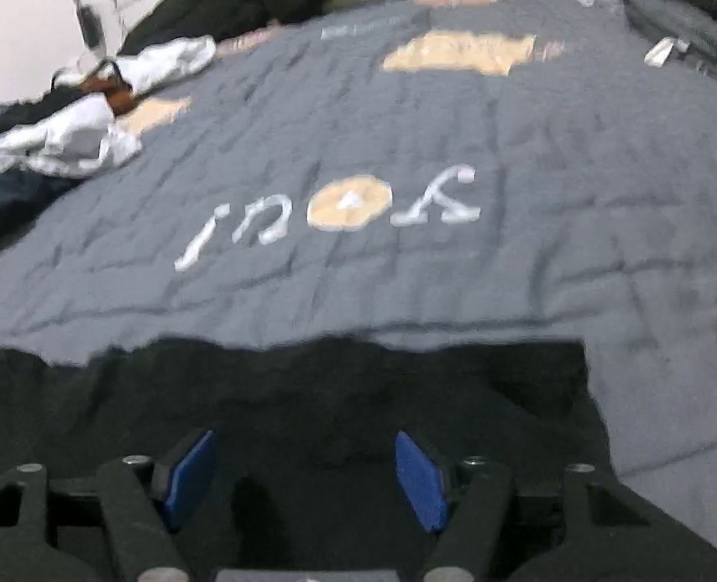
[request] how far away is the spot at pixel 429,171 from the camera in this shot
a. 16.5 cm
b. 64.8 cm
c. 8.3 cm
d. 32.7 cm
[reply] d.
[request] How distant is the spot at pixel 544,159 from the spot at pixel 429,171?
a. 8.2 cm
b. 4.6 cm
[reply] a.
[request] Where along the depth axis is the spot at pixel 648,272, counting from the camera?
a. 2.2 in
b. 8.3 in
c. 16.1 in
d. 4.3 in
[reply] b.
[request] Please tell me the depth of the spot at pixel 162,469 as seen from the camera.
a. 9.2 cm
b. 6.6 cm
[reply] a.
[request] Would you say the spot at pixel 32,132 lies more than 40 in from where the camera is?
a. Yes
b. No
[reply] b.
